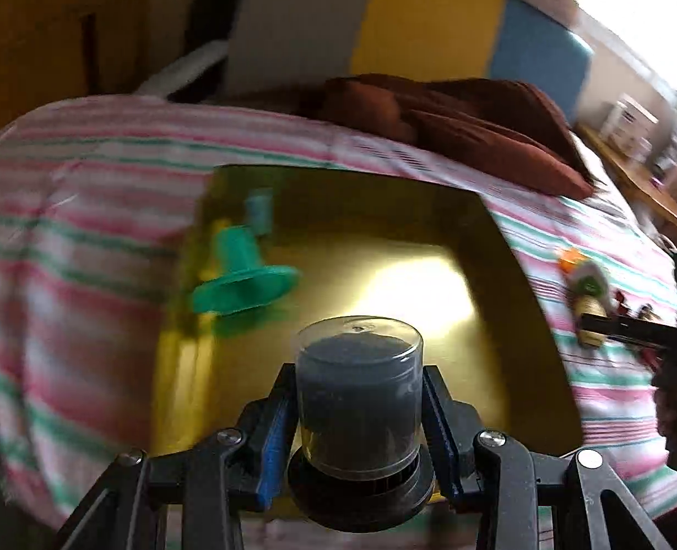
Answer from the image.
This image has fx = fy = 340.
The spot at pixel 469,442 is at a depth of seventy-two millimetres.
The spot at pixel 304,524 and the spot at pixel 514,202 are four hundred ninety-two millimetres apart.
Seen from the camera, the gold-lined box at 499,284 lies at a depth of three hundred one millimetres.
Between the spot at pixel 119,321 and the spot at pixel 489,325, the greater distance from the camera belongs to the spot at pixel 489,325.
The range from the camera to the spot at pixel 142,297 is two hundred fifty-five millimetres.
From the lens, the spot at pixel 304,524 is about one hundred sixty-nine millimetres away.
